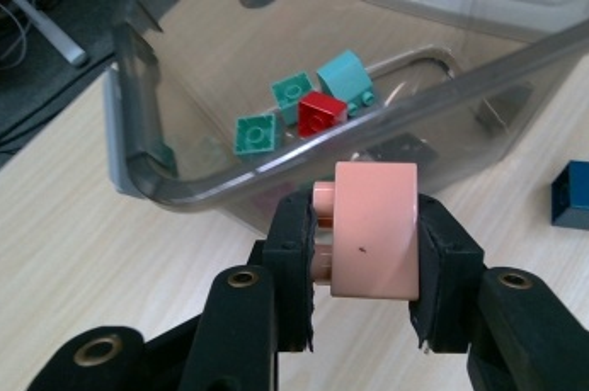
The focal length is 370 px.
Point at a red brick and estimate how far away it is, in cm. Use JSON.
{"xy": [320, 111], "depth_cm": 26.8}
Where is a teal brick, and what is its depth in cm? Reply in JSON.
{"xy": [348, 77], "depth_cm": 28.3}
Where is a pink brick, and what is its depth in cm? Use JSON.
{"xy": [375, 228], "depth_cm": 9.4}
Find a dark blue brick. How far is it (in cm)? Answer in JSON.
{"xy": [584, 198], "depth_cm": 21.2}
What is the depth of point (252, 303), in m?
0.064
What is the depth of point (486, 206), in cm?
25.3
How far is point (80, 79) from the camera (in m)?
1.363
